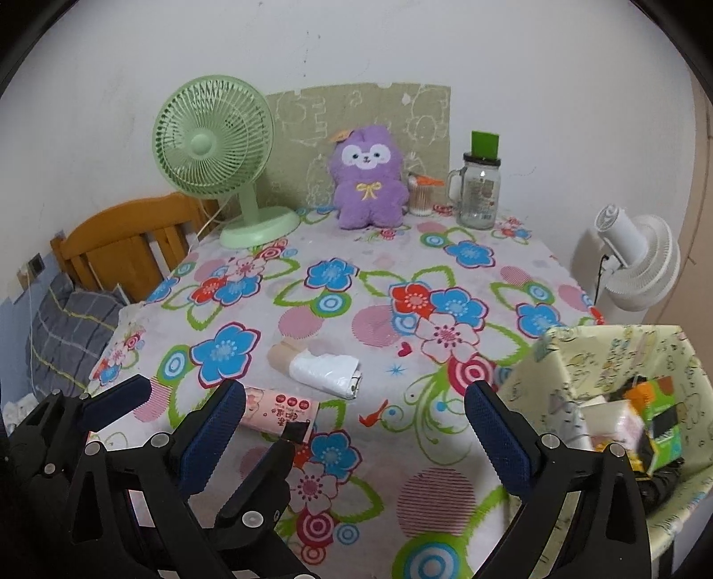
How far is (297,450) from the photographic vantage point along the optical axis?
191mm

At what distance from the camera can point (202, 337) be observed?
296 mm

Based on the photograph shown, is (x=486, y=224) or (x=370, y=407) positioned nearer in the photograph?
(x=370, y=407)

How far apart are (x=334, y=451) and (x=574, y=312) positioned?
33.5cm

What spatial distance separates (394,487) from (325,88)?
2.106 ft

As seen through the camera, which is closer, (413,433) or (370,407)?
(413,433)

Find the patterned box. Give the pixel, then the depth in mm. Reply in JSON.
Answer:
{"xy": [575, 374], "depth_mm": 151}

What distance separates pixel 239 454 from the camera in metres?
0.186

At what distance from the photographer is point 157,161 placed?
32.9 centimetres

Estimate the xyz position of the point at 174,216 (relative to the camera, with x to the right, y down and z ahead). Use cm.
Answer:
(-47.0, -23.2, 58.0)

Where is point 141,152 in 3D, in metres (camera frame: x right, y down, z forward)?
(-0.572, -0.412, 0.481)

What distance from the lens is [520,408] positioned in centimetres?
15.2

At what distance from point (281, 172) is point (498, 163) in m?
0.455

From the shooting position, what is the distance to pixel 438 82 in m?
0.407

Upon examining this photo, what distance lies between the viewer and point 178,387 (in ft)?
0.783

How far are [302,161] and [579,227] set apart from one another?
767 millimetres

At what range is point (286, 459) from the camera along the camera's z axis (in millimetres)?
98

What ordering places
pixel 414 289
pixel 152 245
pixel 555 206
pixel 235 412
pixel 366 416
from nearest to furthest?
pixel 235 412
pixel 366 416
pixel 414 289
pixel 555 206
pixel 152 245
